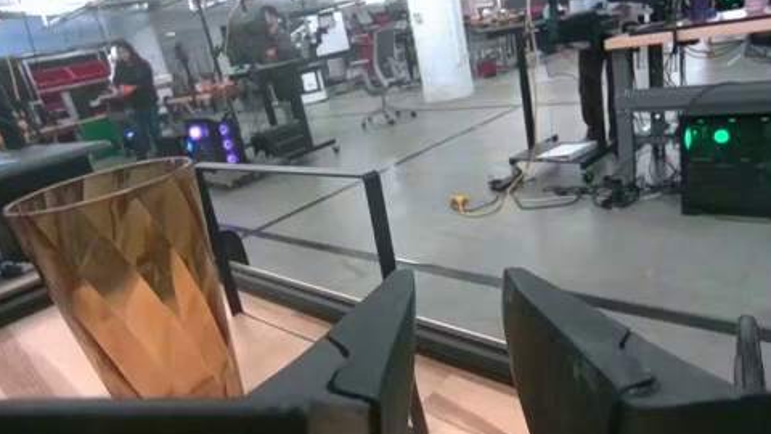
Query: How far ahead of your fingertips is the tumbler @ <134, 283>, counting only the way the gripper faces in millimetres? Tell me briefly.
Result: About 135mm.
